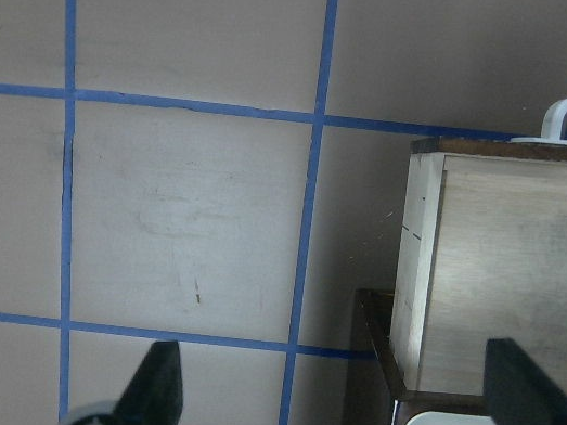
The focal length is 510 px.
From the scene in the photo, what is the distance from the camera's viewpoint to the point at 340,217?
1.641ft

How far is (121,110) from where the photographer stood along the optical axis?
19.35 inches

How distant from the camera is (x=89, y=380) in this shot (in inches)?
21.39

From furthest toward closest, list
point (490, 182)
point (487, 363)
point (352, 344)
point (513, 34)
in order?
1. point (352, 344)
2. point (513, 34)
3. point (490, 182)
4. point (487, 363)

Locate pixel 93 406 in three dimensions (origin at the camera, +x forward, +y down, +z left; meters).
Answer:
(0.545, 0.208, 0.203)

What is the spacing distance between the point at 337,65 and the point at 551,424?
16.25 inches

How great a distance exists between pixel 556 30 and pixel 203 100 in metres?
0.334

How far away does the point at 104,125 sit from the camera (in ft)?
1.623

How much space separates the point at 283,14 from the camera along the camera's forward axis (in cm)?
46.9

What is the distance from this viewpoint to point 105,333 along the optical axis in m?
0.533

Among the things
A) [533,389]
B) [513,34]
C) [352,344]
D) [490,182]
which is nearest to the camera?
[533,389]

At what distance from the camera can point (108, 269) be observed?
20.49 inches

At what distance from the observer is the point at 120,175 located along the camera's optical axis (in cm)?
50.3

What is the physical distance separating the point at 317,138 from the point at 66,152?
245 mm

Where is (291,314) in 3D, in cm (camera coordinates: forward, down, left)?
(52.0, 10.5, -0.8)

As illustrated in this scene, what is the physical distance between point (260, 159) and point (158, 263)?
149 mm

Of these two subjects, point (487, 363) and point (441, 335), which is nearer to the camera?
point (487, 363)

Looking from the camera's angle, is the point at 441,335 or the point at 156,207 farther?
the point at 156,207

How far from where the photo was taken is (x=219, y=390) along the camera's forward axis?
0.539m

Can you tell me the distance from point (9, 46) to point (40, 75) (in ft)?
0.127

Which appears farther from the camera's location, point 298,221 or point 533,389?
point 298,221

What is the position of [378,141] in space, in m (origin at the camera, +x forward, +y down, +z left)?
(0.486, -0.068, -0.092)

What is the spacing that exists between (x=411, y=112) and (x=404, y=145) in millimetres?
32
